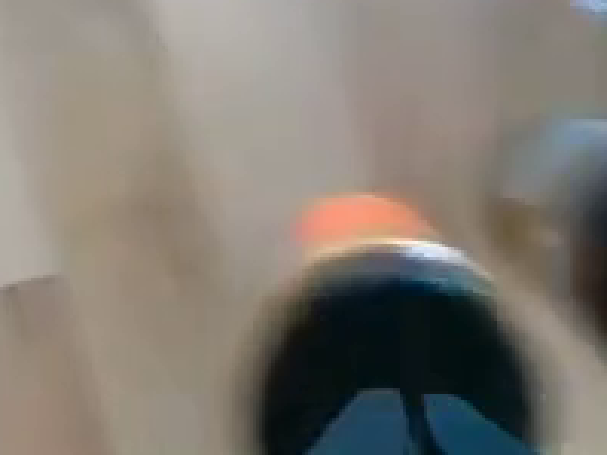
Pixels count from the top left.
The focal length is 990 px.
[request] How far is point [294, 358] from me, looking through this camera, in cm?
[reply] 14.5 centimeters
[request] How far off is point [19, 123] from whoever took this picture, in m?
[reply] 0.288 meters
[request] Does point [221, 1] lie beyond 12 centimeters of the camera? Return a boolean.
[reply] true
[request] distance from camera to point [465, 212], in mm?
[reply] 245 millimeters
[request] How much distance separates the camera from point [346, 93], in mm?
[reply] 242 millimeters
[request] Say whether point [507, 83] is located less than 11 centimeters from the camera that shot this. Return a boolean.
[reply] false
